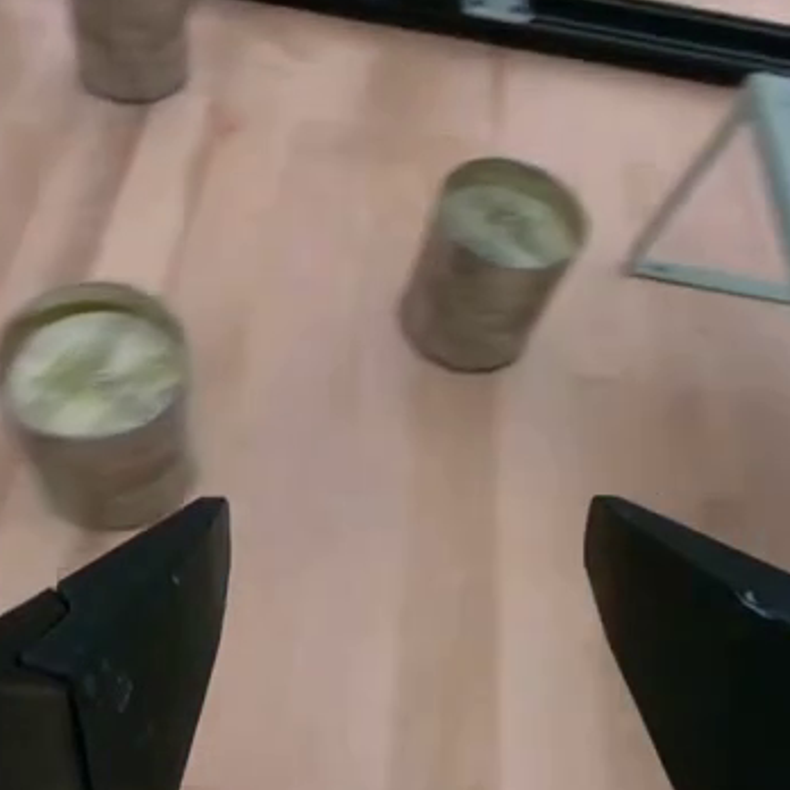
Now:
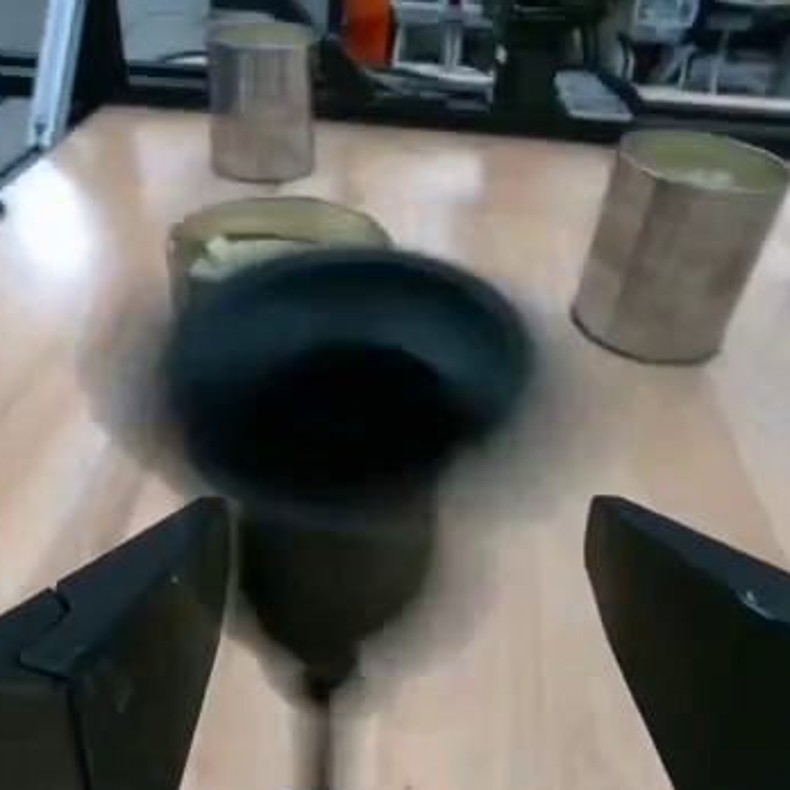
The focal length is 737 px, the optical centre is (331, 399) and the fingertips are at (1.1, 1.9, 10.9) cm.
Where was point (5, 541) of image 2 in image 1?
out of view
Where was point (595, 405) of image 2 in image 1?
[400, 417]
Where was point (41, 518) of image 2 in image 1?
out of view
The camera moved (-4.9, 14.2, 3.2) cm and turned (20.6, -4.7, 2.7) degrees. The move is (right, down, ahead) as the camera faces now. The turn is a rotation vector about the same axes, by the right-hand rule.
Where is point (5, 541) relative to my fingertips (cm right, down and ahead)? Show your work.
Same point in image 1: out of view, so can't triangulate
Estimated depth ≈ 25.3 cm
Right of the camera = (x - centre x) · depth / focal length = (5 - 331) · 25.3 / 737 = -11.2 cm
Down from the camera = (y - centre y) · depth / focal length = (541 - 399) · 25.3 / 737 = 4.9 cm
From the fingertips = (right, down, depth) - fingertips = (-11.2, 4.9, 25.3) - (1.1, 1.9, 10.9) = (-12.3, 3.0, 14.4) cm
Would the fingertips close on that exact spot? no
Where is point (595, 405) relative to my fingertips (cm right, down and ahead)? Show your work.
Same point in image 1: (400, 417)
Lens distortion: small
With the camera's turn undone = (400, 417) rotated by (-20.6, 4.7, -2.7) degrees = (478, 693)
Disparity in y = 693 - 405 = 288 px
Pixels from centre = 693 - 399 = 294 px
Depth = (focal length · move down - pixels from centre · move ahead) / disparity = (737 · 14.2 - 294 · 3.2) / 288 = (10465.4 - 940.8) / 288 = 9524.6 / 288 = 33.1 cm
Right of the camera = (x - centre x) · depth / focal length = (595 - 331) · 33.1 / 737 = 11.9 cm
Down from the camera = (y - centre y) · depth / focal length = (405 - 399) · 33.1 / 737 = 0.3 cm
From the fingertips = (right, down, depth) - fingertips = (11.9, 0.3, 33.1) - (1.1, 1.9, 10.9) = (10.8, -1.6, 22.2) cm
Would the fingertips close on that exact spot? no
